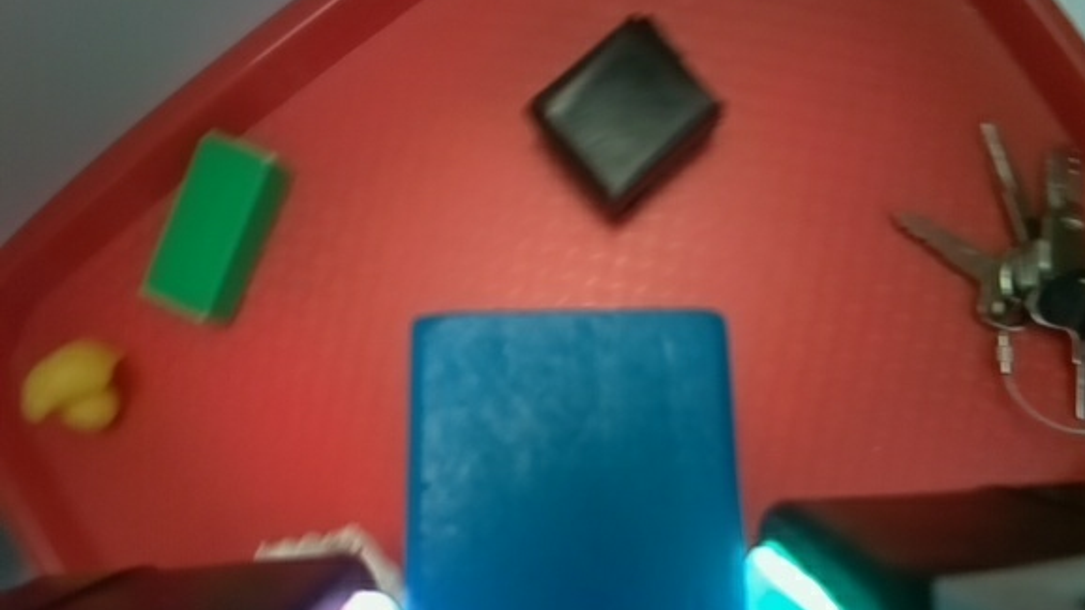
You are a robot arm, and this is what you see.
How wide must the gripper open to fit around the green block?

0.031 m.

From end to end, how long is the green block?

0.060 m.

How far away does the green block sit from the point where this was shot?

0.201 m.

